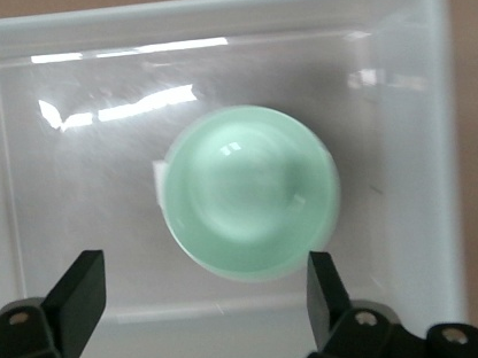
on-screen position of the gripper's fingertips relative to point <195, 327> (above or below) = above
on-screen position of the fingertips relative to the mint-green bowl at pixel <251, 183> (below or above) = below
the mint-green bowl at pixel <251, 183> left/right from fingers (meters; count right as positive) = +0.024
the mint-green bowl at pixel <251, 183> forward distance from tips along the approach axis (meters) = 0.192
